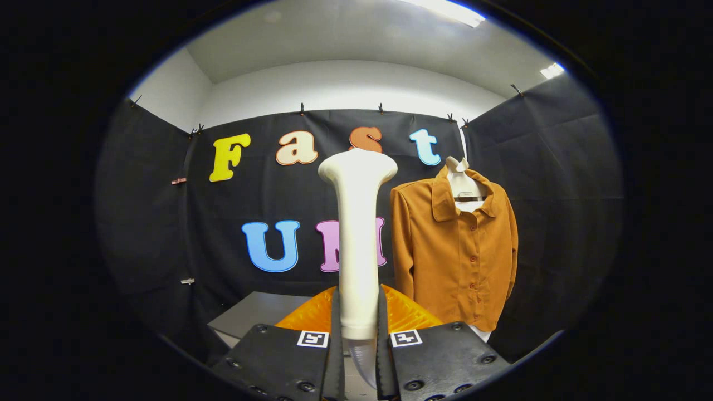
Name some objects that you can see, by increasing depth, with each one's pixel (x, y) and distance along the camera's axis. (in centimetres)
- orange button-up shirt: [457, 264]; 41.9 cm
- white mannequin torso: [462, 185]; 47.4 cm
- yellow letter F: [228, 149]; 84.1 cm
- blue letter U: [254, 232]; 85.5 cm
- black curtain: [261, 189]; 88.1 cm

